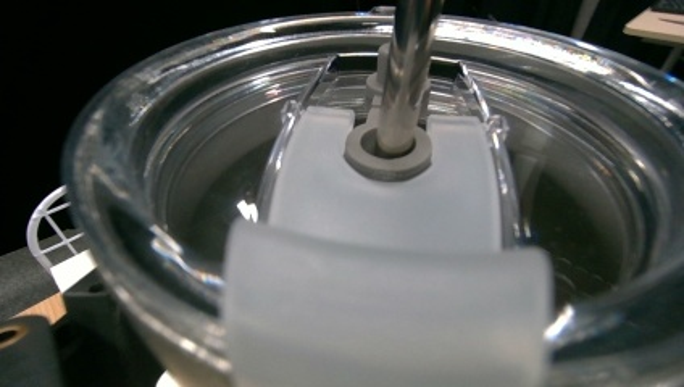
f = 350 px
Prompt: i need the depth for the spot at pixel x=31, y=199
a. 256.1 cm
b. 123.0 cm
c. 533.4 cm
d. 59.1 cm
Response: b. 123.0 cm

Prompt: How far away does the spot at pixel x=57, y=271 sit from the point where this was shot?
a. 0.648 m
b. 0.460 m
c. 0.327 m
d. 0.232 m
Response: d. 0.232 m

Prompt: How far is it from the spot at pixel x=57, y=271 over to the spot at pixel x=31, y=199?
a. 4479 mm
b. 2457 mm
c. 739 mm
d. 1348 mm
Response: d. 1348 mm

